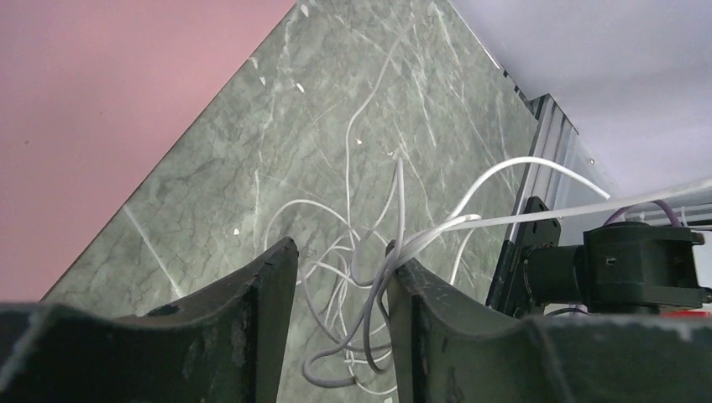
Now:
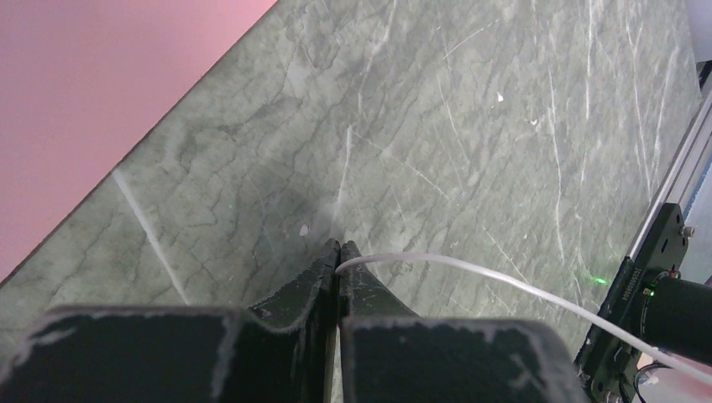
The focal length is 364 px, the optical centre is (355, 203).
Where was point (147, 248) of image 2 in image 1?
[144, 245]
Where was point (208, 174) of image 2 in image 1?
[174, 203]
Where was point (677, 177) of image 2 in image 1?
[536, 179]
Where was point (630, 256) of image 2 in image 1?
[509, 239]
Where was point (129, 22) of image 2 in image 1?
[127, 133]
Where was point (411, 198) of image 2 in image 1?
[306, 208]
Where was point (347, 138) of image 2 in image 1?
[255, 176]
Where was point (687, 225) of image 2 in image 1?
[554, 211]
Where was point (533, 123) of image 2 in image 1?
[390, 154]
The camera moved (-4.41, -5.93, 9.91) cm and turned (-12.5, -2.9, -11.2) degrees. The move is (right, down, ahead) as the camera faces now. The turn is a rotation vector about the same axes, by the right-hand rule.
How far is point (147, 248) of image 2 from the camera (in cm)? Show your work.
Match in image 1: (144, 245)
Lens distortion: small
Corrected for the turn = (144, 245) rotated by (12.5, 2.9, 11.2) degrees = (169, 126)
Shift in y = 126 - 248 = -122 px
Pixels from centre = 126 - 203 = -77 px
Depth = (focal length × move down - pixels from centre × move ahead) / shift = (364 × (-5.93) - (-77) × 9.91) / (-122) = (-2158.52 - (-763.07)) / (-122) = -1395.45 / (-122) = 11.4 cm
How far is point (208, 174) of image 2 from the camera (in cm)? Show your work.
Match in image 1: (174, 203)
Lens distortion: small
Corrected for the turn = (174, 203) rotated by (12.5, 2.9, 11.2) degrees = (202, 89)
Shift in y = 89 - 174 = -85 px
Pixels from centre = 89 - 203 = -114 px
Depth = (focal length × move down - pixels from centre × move ahead) / shift = (364 × (-5.93) - (-114) × 9.91) / (-85) = (-2158.52 - (-1129.74)) / (-85) = -1028.78 / (-85) = 12.1 cm
